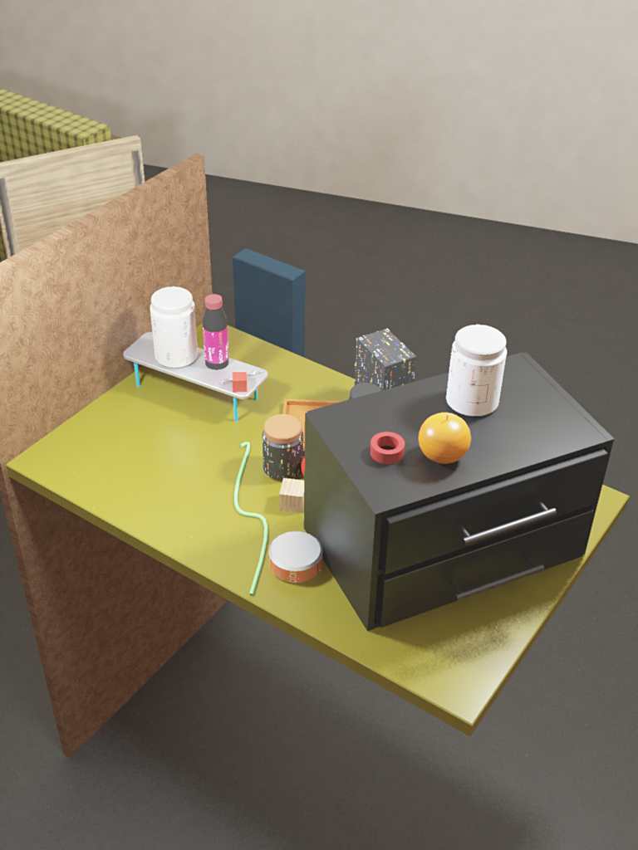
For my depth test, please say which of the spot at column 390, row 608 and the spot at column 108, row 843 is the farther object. the spot at column 108, row 843
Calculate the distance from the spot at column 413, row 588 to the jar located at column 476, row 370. 0.33m
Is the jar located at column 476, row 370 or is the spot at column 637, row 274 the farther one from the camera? the spot at column 637, row 274
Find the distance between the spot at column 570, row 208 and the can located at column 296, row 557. 2.99m
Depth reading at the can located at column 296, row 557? 1.68m
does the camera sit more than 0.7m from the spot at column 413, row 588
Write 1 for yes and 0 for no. 1
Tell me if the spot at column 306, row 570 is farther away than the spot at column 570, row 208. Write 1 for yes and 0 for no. 0
